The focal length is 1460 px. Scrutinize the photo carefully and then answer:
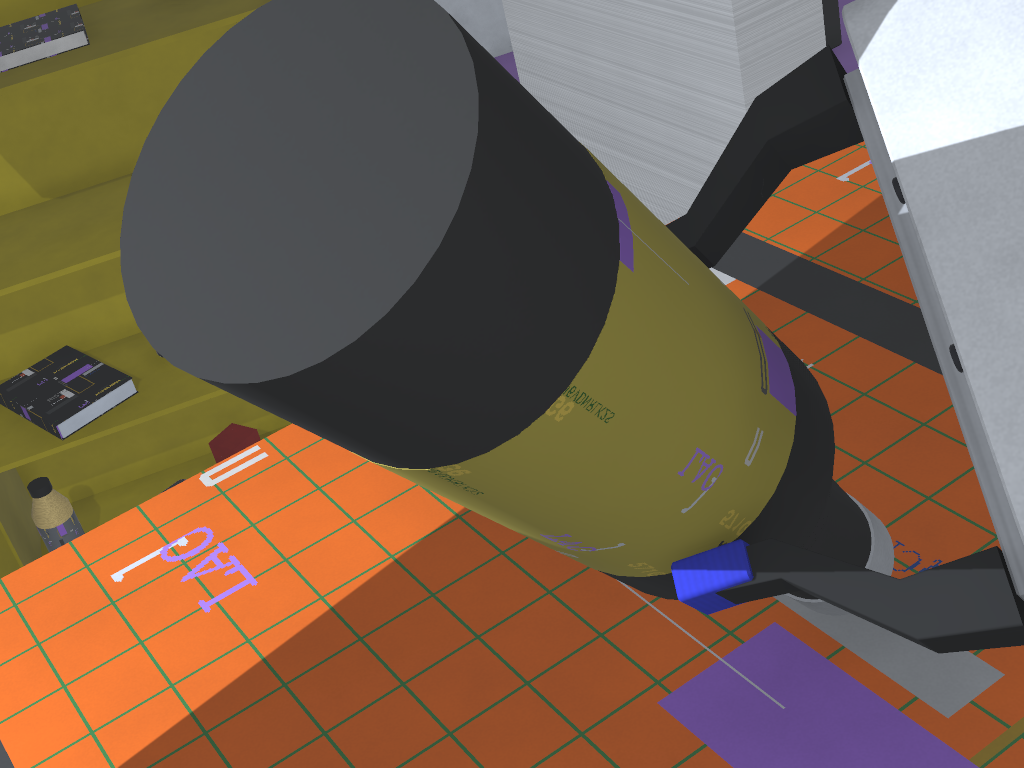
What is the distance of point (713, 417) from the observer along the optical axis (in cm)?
24.3

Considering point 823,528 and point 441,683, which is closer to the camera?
point 823,528

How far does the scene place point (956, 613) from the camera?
239mm

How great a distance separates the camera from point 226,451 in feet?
6.862

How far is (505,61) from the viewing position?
3.276 metres

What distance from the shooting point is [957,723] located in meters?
0.355

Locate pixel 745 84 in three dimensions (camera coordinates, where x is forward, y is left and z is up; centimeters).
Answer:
(121.0, -19.4, 24.9)

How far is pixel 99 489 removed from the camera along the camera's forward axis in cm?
215.1

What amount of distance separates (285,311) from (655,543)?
3.87 inches

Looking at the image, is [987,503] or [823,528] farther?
[823,528]

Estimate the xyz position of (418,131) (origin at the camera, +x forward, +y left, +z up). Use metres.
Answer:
(0.185, 0.012, 0.032)

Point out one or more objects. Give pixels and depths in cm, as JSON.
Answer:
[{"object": "bottle", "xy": [469, 299], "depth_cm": 18.6}]

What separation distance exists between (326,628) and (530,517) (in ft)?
0.679

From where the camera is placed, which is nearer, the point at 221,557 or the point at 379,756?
the point at 379,756

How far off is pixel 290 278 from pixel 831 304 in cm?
36.2

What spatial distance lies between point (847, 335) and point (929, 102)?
0.837 ft

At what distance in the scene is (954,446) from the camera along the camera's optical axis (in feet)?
1.447

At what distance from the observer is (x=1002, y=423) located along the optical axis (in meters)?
0.228
